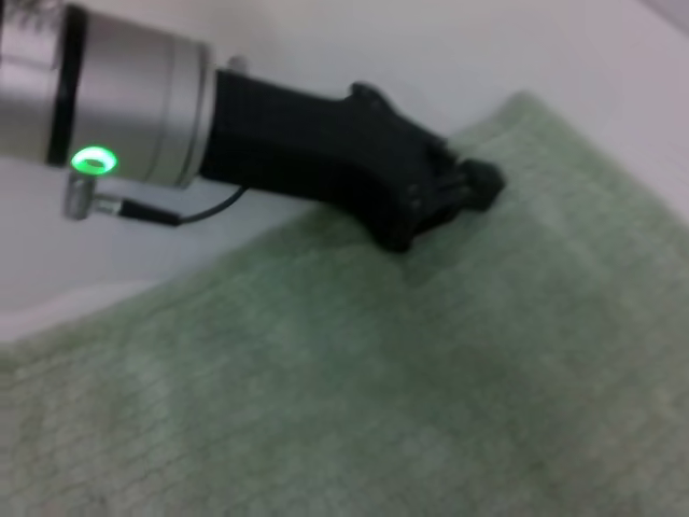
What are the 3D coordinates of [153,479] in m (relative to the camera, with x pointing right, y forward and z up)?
(-0.076, 0.252, -0.084)

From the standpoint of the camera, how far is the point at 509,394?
10.56 inches

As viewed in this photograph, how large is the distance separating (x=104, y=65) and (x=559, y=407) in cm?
21.4

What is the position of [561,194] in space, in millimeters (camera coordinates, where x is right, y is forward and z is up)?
(103, 322, 32)

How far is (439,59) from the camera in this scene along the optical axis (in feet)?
1.225

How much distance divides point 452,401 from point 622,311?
0.289ft

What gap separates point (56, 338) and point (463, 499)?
0.182 m

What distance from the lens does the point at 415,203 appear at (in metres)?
0.275

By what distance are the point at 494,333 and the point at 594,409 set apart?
4.9 cm

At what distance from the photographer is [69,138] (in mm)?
227

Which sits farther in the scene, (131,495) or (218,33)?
(218,33)

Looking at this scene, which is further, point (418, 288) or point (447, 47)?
point (447, 47)

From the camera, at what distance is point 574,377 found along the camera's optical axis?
0.895 feet

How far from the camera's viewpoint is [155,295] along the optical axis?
296 mm

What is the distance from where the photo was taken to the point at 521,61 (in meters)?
0.371

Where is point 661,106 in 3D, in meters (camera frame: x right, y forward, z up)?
(0.166, 0.353, 0.082)

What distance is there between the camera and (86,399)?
0.270 meters

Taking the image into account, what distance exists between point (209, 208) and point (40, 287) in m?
0.084

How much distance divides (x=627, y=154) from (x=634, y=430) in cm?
14.5

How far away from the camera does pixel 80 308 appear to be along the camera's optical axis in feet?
0.964

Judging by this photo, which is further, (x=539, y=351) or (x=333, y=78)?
(x=333, y=78)
